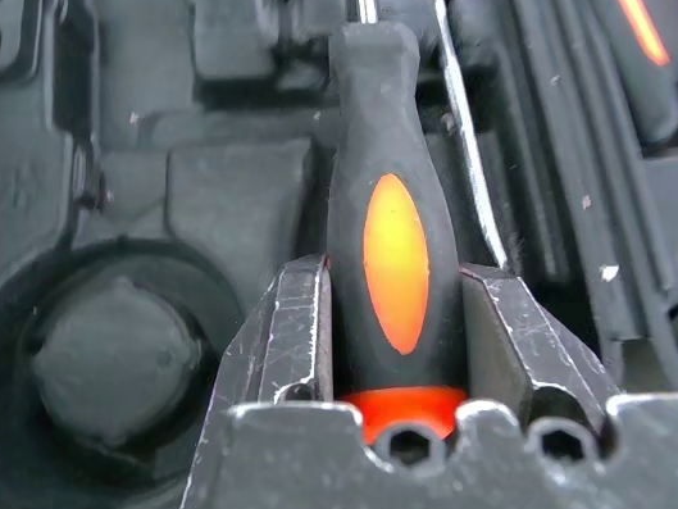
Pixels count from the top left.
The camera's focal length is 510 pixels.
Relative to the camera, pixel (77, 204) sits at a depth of 11.6 cm.
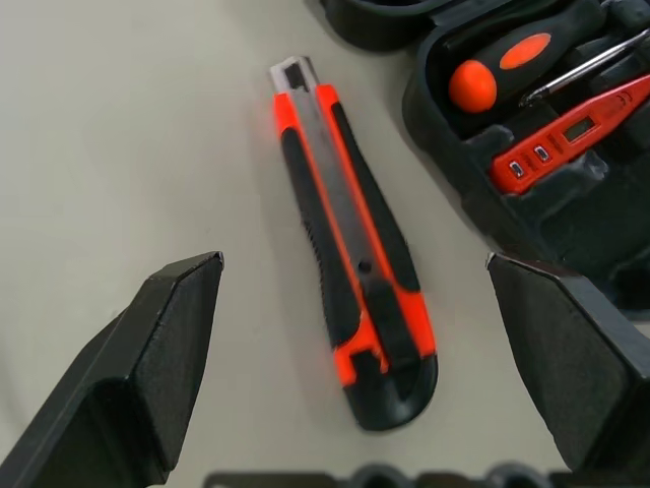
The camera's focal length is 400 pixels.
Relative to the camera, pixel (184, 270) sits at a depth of 8.3 cm.
